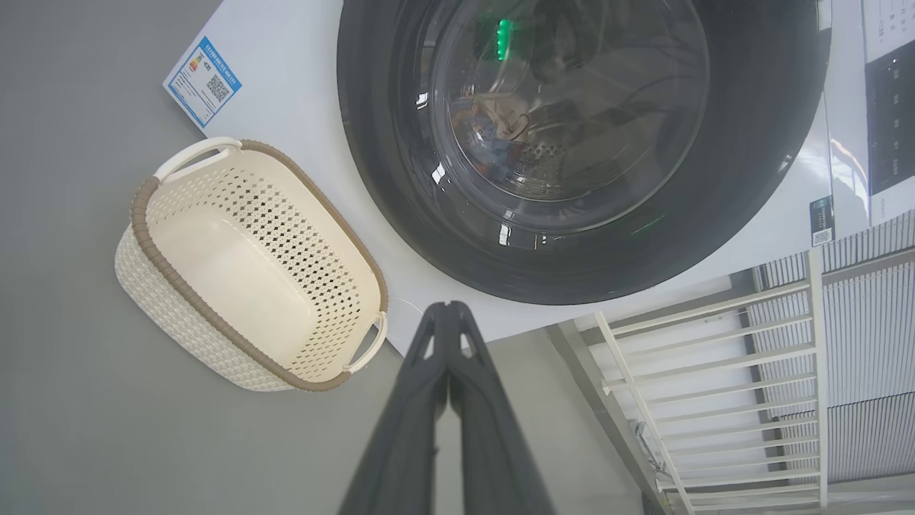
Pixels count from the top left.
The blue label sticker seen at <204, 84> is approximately three inches in width.
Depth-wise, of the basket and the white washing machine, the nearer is the white washing machine.
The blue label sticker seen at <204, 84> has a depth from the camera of seventeen inches.
